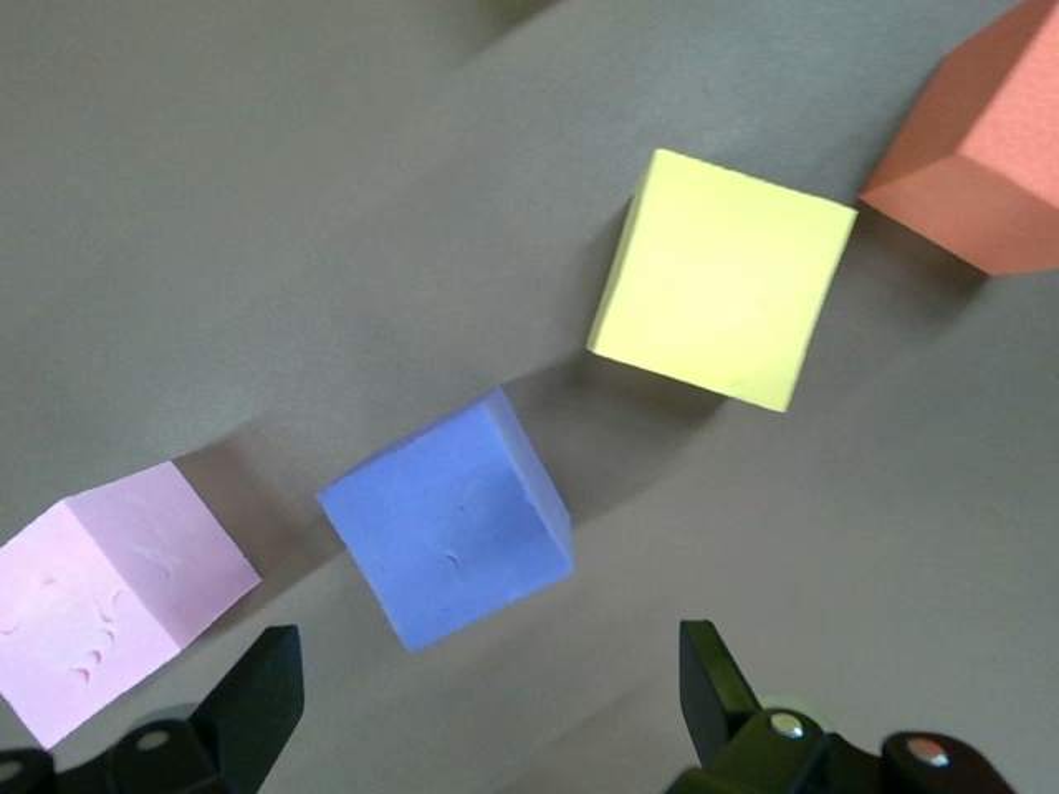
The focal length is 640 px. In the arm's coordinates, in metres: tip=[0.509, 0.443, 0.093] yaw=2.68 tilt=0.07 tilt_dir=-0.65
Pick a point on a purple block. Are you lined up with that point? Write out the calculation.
Purple block: pixel (447, 515)
Going straight down, the gripper lands at: (504, 584)
Offset right in the image ≈ -0.017 m
Offset up in the image ≈ 0.022 m
Image right, in the arm's axes = (cos(yaw), sin(yaw)) = (cos(2.68), sin(2.68)) = (-0.895, 0.445)
Image up, in the arm's axes = (-sin(yaw), cos(yaw)) = (-0.445, -0.895)
Move = offset right × image right + offset up × image up = -0.017 × (-0.895, 0.445) + 0.022 × (-0.445, -0.895) = (0.005, -0.027) m
Goal = tip + move = (0.509, 0.443) + (0.005, -0.027) = (0.514, 0.416) m
Length of the move = √(0.005² + (-0.027)²) = 0.027 m
Lined up (within 0.02 m)? 0.027 ≥ 0.02, so no
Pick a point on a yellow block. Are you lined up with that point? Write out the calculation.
Yellow block: pixel (725, 277)
Going straight down, the gripper lands at: (504, 584)
Offset right in the image ≈ 0.066 m
Offset up in the image ≈ 0.092 m
Image right, in the arm's axes = (cos(yaw), sin(yaw)) = (cos(2.68), sin(2.68)) = (-0.895, 0.445)
Image up, in the arm's axes = (-sin(yaw), cos(yaw)) = (-0.445, -0.895)
Move = offset right × image right + offset up × image up = 0.066 × (-0.895, 0.445) + 0.092 × (-0.445, -0.895) = (-0.100, -0.053) m
Goal = tip + move = (0.509, 0.443) + (-0.100, -0.053) = (0.409, 0.390) m
Length of the move = √((-0.100)² + (-0.053)²) = 0.113 m
Lined up (within 0.02 m)? 0.113 ≥ 0.02, so no
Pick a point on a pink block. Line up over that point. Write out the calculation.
Pink block: pixel (108, 586)
Going straight down, the gripper lands at: (504, 584)
Offset right in the image ≈ -0.128 m
Offset up in the image ≈ -0.003 m
Image right, in the arm's axes = (cos(yaw), sin(yaw)) = (cos(2.68), sin(2.68)) = (-0.895, 0.445)
Image up, in the arm's axes = (-sin(yaw), cos(yaw)) = (-0.445, -0.895)
Move = offset right × image right + offset up × image up = -0.128 × (-0.895, 0.445) + (-0.003) × (-0.445, -0.895) = (0.116, -0.054) m
Goal = tip + move = (0.509, 0.443) + (0.116, -0.054) = (0.625, 0.389) m
Length of the move = √(0.116² + (-0.054)²) = 0.128 m
Lined up before the move (within 0.02 m)? 0.128 ≥ 0.02, so no
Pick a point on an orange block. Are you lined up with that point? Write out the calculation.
Orange block: pixel (975, 151)
Going straight down, the gripper lands at: (504, 584)
Offset right in the image ≈ 0.134 m
Offset up in the image ≈ 0.126 m
Image right, in the arm's axes = (cos(yaw), sin(yaw)) = (cos(2.68), sin(2.68)) = (-0.895, 0.445)
Image up, in the arm's axes = (-sin(yaw), cos(yaw)) = (-0.445, -0.895)
Move = offset right × image right + offset up × image up = 0.134 × (-0.895, 0.445) + 0.126 × (-0.445, -0.895) = (-0.176, -0.053) m
Goal = tip + move = (0.509, 0.443) + (-0.176, -0.053) = (0.333, 0.390) m
Length of the move = √((-0.176)² + (-0.053)²) = 0.184 m
Lined up (within 0.02 m)? 0.184 ≥ 0.02, so no
